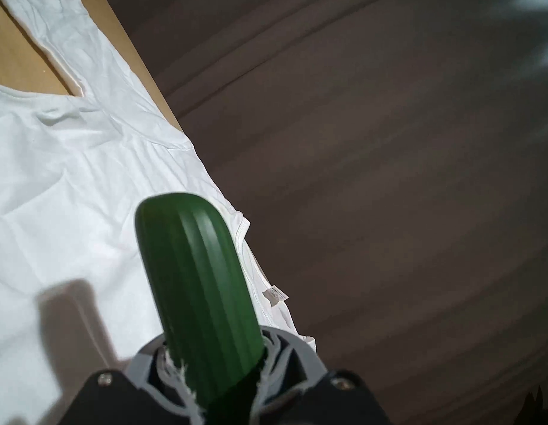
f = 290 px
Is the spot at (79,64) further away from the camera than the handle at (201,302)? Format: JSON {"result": true}
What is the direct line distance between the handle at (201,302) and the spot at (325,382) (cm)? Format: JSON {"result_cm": 4.2}
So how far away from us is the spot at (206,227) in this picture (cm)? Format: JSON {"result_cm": 8.7}
